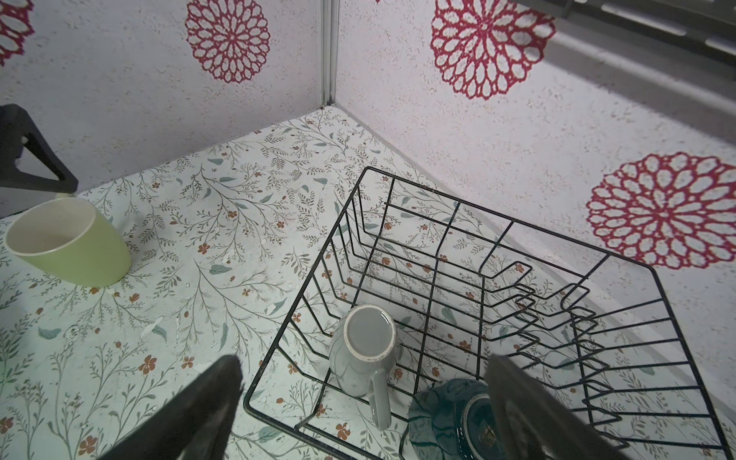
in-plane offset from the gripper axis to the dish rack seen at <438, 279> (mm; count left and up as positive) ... [-131, -196]
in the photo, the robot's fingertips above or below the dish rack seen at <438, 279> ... below
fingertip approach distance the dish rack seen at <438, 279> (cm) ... 29.7
